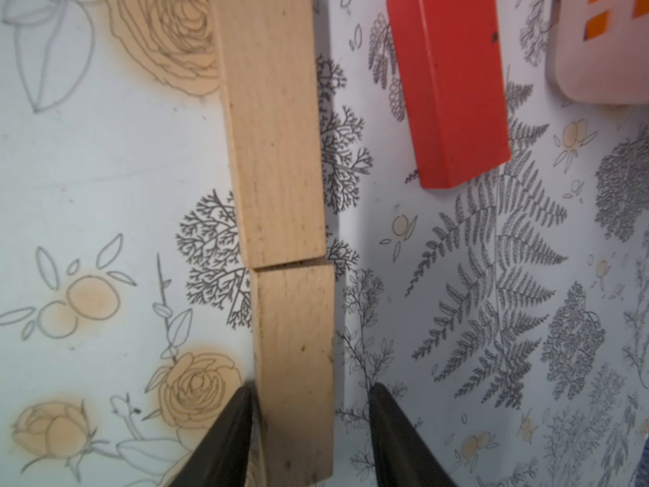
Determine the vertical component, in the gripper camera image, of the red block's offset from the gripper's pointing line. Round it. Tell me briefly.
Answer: About 9 cm up.
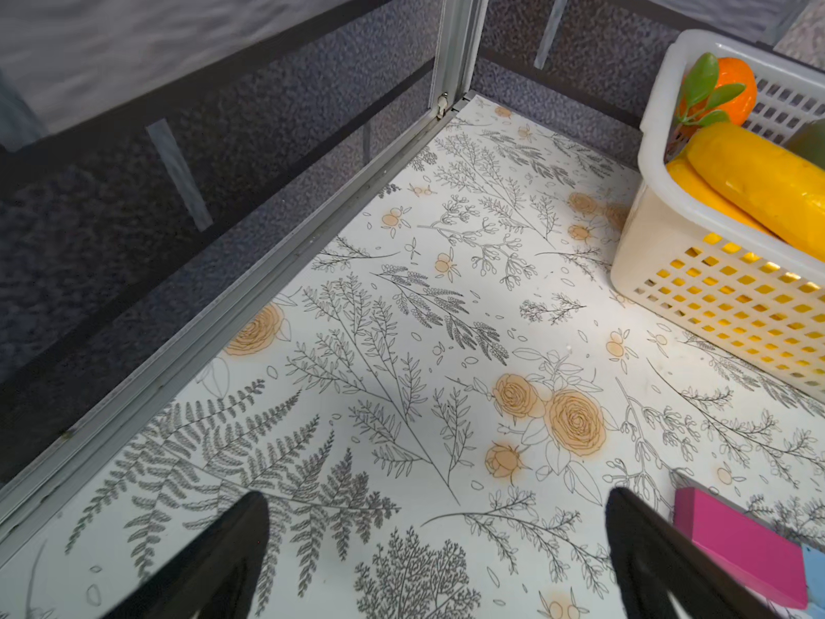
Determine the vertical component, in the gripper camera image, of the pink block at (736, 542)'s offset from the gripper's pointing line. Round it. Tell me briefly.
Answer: About 10 cm down.
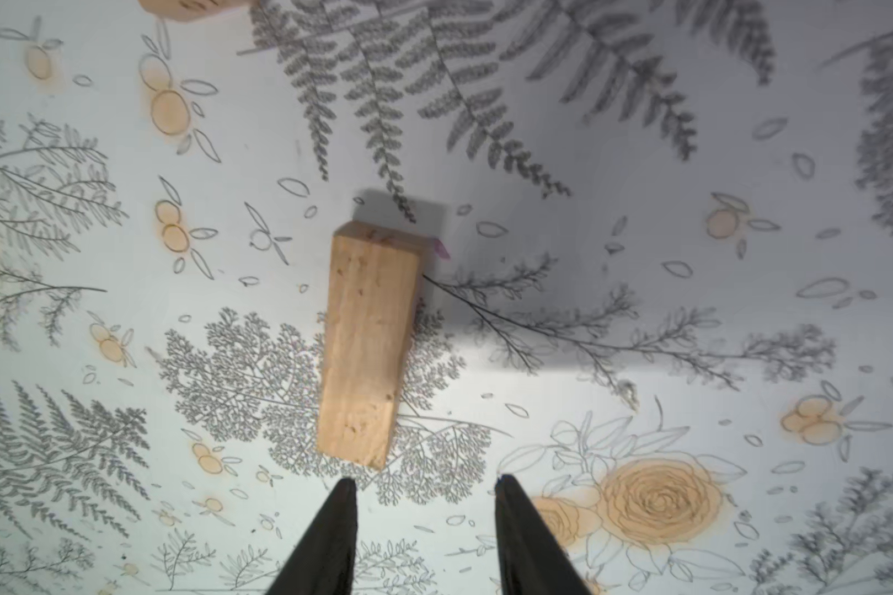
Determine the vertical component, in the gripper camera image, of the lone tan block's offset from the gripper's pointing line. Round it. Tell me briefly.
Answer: About 2 cm up.
